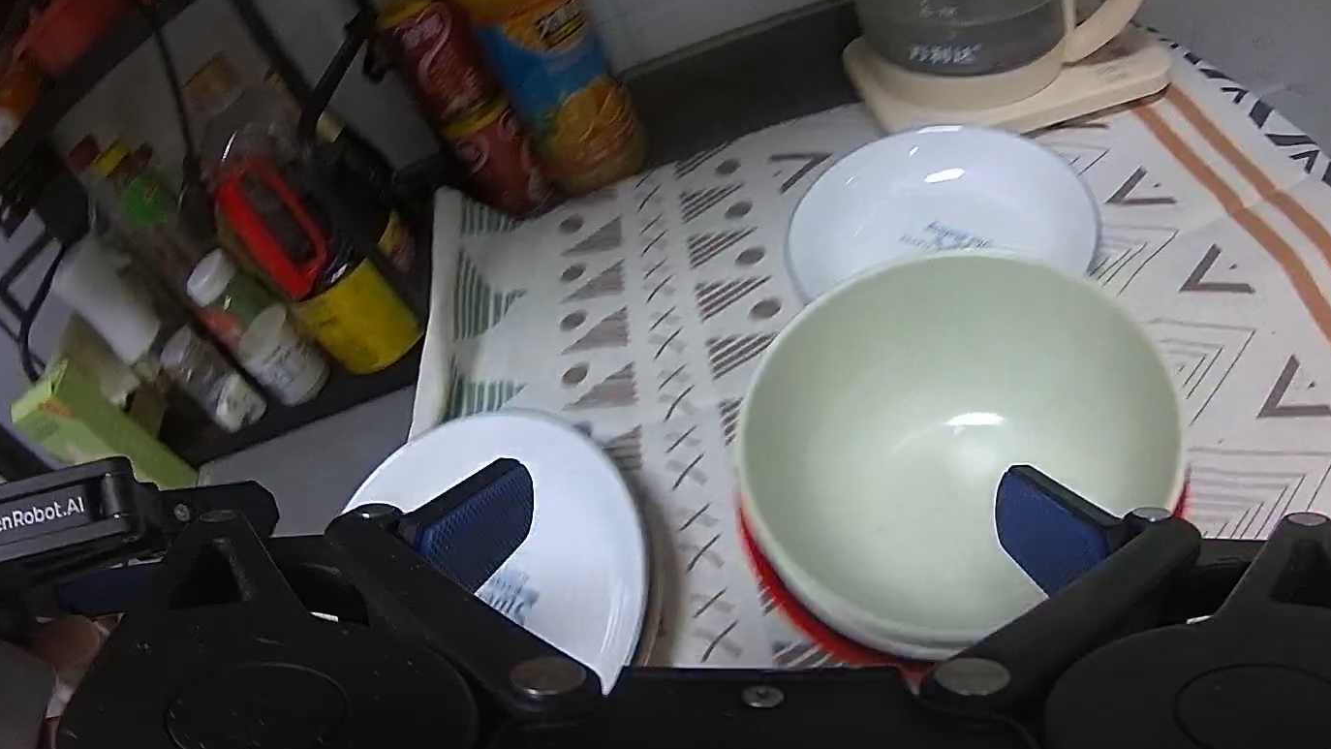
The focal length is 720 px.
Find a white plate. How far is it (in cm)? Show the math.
Location: (911, 195)
Endpoints: (792, 220), (1090, 193)
Span in pixels = sqrt((1090 - 792)^2 + (220 - 193)^2) = 299 px
Real span ≈ 17.7 cm
Depth = focal length * real span / span in pixels = 720 * 17.7 / 299 = 42.6 cm
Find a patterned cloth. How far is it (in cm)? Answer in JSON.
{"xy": [1330, 360], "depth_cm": 30.0}
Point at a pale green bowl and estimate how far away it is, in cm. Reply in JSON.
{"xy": [921, 379], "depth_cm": 30.0}
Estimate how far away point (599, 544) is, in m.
0.334
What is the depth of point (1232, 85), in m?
0.450
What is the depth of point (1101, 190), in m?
0.423
